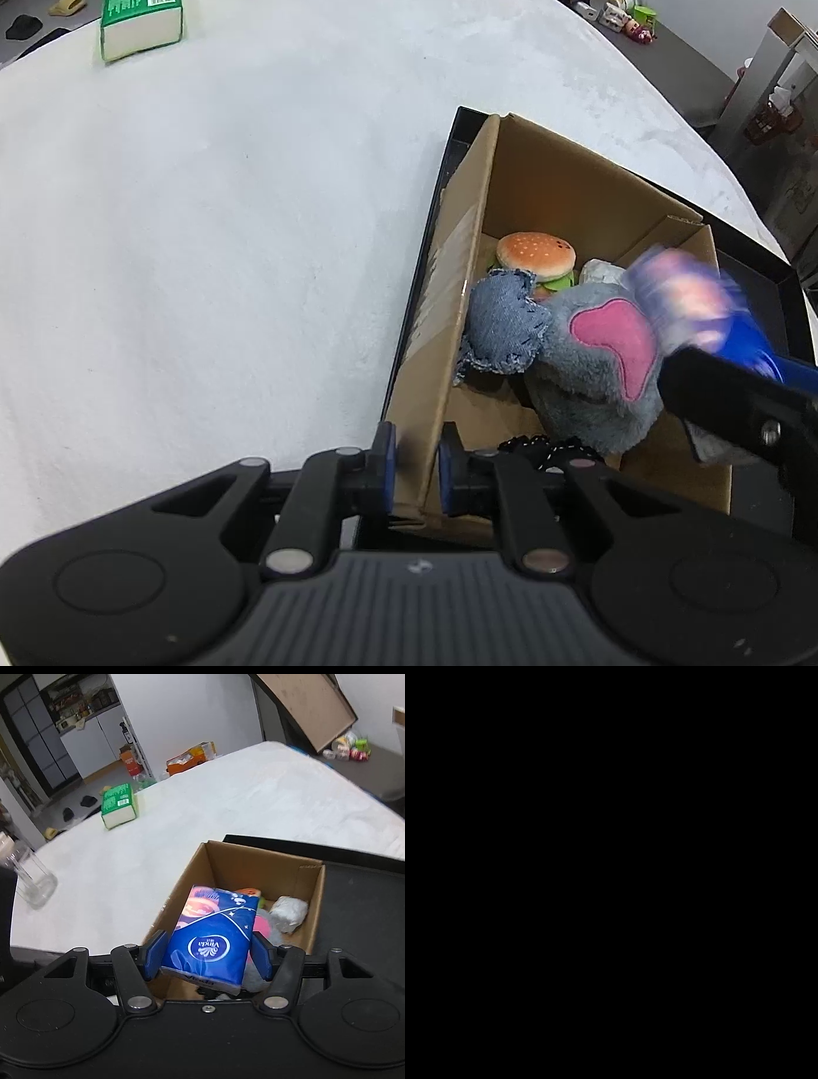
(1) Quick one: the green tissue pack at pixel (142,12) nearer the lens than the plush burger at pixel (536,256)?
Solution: nope
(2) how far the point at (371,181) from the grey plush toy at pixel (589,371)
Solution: 18.9 cm
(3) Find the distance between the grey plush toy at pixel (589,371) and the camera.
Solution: 17.9 cm
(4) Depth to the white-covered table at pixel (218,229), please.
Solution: 25.2 cm
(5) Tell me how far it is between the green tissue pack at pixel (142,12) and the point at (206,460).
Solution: 41.2 cm
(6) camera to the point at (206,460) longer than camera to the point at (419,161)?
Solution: nope
